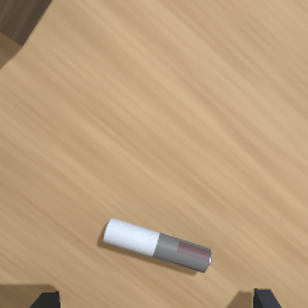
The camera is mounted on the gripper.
Is the spot at pixel [104, 37] less than 0.095 meters from the camera?
a: Yes
b: No
=> b
i need the depth for the battery at [158, 245]
a: 0.109 meters
b: 0.053 meters
=> a
Estimate how far the battery at [158, 245] lies from the spot at pixel [39, 97] in the physical scene.
a: 0.076 meters
b: 0.139 meters
c: 0.463 meters
d: 0.254 meters
=> a
The spot at pixel [55, 51] is how far from the camera?
a: 0.122 meters
b: 0.064 meters
=> a
What's the distance to the spot at pixel [245, 6] from the camera position?
a: 0.190 meters
b: 0.115 meters
=> b
Report the depth value at the spot at pixel [76, 6].
a: 0.121 meters
b: 1.060 meters
c: 0.514 meters
d: 0.249 meters
=> a
camera to the spot at pixel [39, 97] distance pls
a: 0.248 meters
b: 0.500 meters
c: 0.123 meters
=> c
